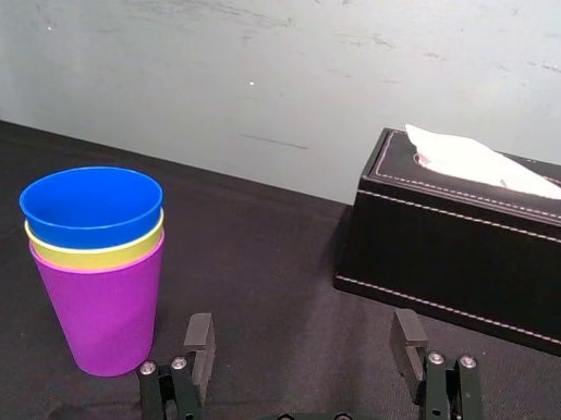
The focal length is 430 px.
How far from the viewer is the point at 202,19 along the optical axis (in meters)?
0.690

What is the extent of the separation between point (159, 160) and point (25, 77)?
0.552m

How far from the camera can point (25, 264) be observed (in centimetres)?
31.0

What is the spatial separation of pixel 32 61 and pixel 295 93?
1.748 feet

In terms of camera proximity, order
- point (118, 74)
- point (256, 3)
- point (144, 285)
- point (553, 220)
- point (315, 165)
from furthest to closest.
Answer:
point (118, 74) > point (315, 165) > point (256, 3) > point (553, 220) > point (144, 285)

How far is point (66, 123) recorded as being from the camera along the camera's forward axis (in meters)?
0.869

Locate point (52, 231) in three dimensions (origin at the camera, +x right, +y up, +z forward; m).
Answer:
(-0.097, -0.009, 0.181)

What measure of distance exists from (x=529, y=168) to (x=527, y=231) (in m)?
0.100

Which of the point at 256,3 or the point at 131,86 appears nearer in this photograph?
the point at 256,3

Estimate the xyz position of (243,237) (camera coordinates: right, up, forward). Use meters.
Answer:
(-0.033, -0.025, 0.378)

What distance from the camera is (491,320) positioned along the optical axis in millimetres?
296

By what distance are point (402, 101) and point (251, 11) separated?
0.265 m

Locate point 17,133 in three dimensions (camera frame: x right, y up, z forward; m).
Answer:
(-0.321, 0.094, 0.523)

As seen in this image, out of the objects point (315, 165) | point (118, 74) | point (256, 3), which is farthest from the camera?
point (118, 74)

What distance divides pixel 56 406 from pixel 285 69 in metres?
0.579

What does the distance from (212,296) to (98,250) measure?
0.132 metres

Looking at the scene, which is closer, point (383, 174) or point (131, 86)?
point (383, 174)

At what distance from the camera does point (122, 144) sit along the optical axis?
846 millimetres

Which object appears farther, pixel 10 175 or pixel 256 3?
pixel 256 3

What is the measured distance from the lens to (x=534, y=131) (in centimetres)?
60.5

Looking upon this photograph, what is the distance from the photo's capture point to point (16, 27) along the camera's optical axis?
810mm

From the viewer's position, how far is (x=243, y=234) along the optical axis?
38.2 centimetres

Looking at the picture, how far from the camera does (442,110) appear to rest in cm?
63.1
